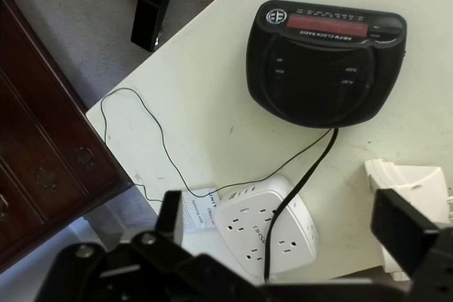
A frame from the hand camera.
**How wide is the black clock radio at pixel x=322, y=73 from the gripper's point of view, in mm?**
The physical width of the black clock radio at pixel x=322, y=73 comes out to 134 mm.

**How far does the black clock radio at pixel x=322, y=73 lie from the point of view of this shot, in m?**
The black clock radio at pixel x=322, y=73 has a depth from the camera of 0.312 m.

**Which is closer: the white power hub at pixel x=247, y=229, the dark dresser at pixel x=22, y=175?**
For the white power hub at pixel x=247, y=229 versus the dark dresser at pixel x=22, y=175, closer to the camera is the white power hub.

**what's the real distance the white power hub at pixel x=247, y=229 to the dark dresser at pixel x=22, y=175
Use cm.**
The segment joining the white power hub at pixel x=247, y=229 and the dark dresser at pixel x=22, y=175 has a length of 100.4 cm.

